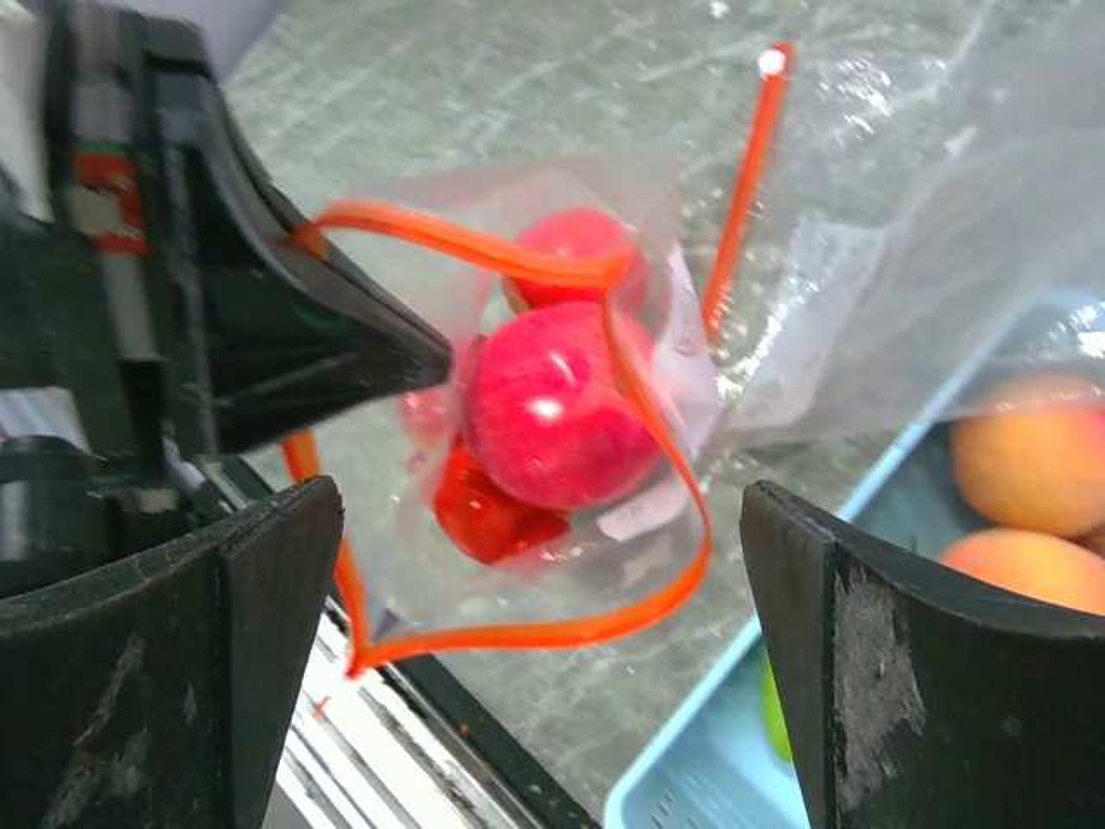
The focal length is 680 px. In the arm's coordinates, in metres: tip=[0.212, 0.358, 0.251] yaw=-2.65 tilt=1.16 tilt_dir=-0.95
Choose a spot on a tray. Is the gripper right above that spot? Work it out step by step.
Tray: pixel (708, 772)
Spot straight below the gripper: (684, 549)
Error right in the image: about 0.009 m
Error up in the image: about -0.109 m
Image right, in the arm's axes = (cos(yaw), sin(yaw)) = (cos(-2.65), sin(-2.65)) = (-0.882, -0.472)
Image up, in the arm's axes = (-sin(yaw), cos(yaw)) = (0.472, -0.882)
Move = error right * image right + error up * image up = 0.009 * (-0.882, -0.472) + (-0.109) * (0.472, -0.882) = (-0.059, 0.092) m
Target = tip + move = (0.212, 0.358) + (-0.059, 0.092) = (0.153, 0.450) m
Distance to move = sqrt((-0.059)^2 + 0.092^2) = 0.109 m
Lined up (within 0.02 m)? 0.109 >= 0.02, so no
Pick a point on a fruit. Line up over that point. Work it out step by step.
Fruit: pixel (1029, 465)
Spot straight below the gripper: (684, 549)
Error right in the image: about 0.153 m
Error up in the image: about 0.029 m
Image right, in the arm's axes = (cos(yaw), sin(yaw)) = (cos(-2.65), sin(-2.65)) = (-0.882, -0.472)
Image up, in the arm's axes = (-sin(yaw), cos(yaw)) = (0.472, -0.882)
Move = error right * image right + error up * image up = 0.153 * (-0.882, -0.472) + 0.029 * (0.472, -0.882) = (-0.121, -0.098) m
Target = tip + move = (0.212, 0.358) + (-0.121, -0.098) = (0.091, 0.260) m
Distance to move = sqrt((-0.121)^2 + (-0.098)^2) = 0.156 m
Lined up before moving (within 0.02 m)? 0.156 >= 0.02, so no
